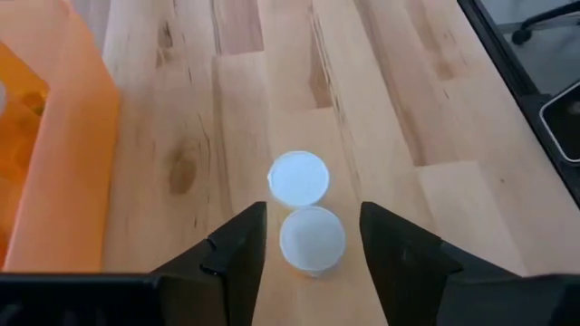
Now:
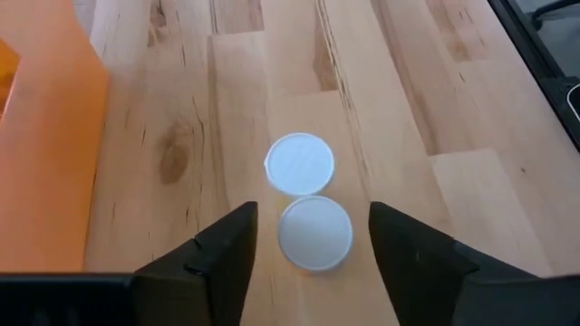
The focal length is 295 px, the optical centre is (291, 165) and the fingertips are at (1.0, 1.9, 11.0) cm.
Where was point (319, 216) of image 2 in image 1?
[316, 225]
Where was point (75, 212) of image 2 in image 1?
[93, 219]
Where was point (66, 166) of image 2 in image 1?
[86, 179]
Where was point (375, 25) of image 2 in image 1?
[367, 46]
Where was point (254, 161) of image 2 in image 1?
[257, 174]
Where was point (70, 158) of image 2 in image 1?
[89, 172]
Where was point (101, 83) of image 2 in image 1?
[114, 103]
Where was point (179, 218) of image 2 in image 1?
[188, 226]
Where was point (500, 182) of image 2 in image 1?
[481, 192]
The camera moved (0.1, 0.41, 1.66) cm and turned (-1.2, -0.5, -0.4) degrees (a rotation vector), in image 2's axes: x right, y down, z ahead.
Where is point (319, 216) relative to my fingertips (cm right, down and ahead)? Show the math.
Same point in image 1: (316, 225)
Lens distortion: small
With the camera's turn undone = (316, 225) rotated by (1.2, 0.5, 0.4) degrees = (318, 219)
Parallax in y = 219 - 216 = 3 px, too small to triangulate
Depth by eye ~ 10.4 cm
Right of the camera = (x - centre x) * depth / focal length = (319 - 291) * 10.4 / 295 = 1.0 cm
Down from the camera = (y - centre y) * depth / focal length = (216 - 165) * 10.4 / 295 = 1.8 cm
From the fingertips = (right, down, depth) - fingertips = (1.0, 1.8, 10.4) - (1.0, 1.9, 11.0) = (0.0, -0.1, -0.6) cm
If I closed now, would that point be between the fingertips? yes
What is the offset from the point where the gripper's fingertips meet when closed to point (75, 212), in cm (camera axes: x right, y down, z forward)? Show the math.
Same point in image 1: (93, 219)
Lens distortion: small
With the camera's turn undone = (93, 219) rotated by (1.2, 0.5, 0.4) degrees = (97, 211)
Parallax in x = 97 - 75 = 22 px
Pixels from centre = 97 - 291 = -194 px
Depth = (focal length * move right - pixels from centre * move ahead) / parallax = (295 * 0.1 - (-194) * 1.66) / 22 = (29.5 - (-322.04)) / 22 = 351.54 / 22 = 16.0 cm
Right of the camera ~ -11.9 cm
Down from the camera ~ 2.6 cm
From the fingertips = (right, down, depth) - fingertips = (-11.9, 2.6, 16.0) - (1.0, 1.9, 11.0) = (-12.9, 0.7, 5.0) cm
If I closed now, would that point be between the fingertips? no
